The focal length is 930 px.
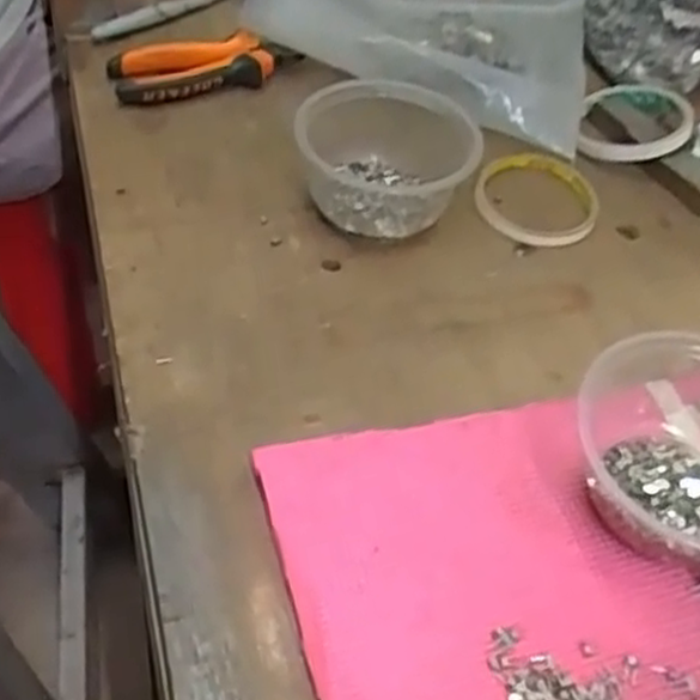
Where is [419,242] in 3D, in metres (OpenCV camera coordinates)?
(0.044, -0.069, 0.591)

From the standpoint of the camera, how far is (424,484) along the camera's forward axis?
0.47 m

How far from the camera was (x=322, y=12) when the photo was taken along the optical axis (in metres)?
0.73

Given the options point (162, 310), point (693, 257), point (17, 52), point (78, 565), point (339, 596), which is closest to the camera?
point (339, 596)

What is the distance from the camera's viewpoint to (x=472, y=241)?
1.969ft

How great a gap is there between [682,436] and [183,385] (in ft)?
0.87

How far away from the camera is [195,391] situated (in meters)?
0.50

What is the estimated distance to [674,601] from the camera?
0.44m

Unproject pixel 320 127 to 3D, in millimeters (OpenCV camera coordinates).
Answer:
(-20, -147, 605)

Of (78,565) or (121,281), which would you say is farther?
(78,565)

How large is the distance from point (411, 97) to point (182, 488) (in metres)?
0.30

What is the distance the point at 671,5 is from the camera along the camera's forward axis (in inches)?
27.21

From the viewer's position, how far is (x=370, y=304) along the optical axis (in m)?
0.55

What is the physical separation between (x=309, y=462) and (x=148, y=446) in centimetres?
8.5

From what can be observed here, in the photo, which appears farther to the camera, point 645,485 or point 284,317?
point 284,317

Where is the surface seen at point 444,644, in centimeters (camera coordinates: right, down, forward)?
(4.0, 12.7, 41.4)

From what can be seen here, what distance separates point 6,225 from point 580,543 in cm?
80.4

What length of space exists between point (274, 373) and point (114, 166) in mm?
200

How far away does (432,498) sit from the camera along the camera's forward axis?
18.06 inches

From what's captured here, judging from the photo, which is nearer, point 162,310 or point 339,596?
point 339,596

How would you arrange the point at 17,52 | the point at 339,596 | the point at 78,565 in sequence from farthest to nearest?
the point at 78,565
the point at 17,52
the point at 339,596

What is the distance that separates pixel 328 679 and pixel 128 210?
0.31m

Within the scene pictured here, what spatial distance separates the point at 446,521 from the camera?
0.45m
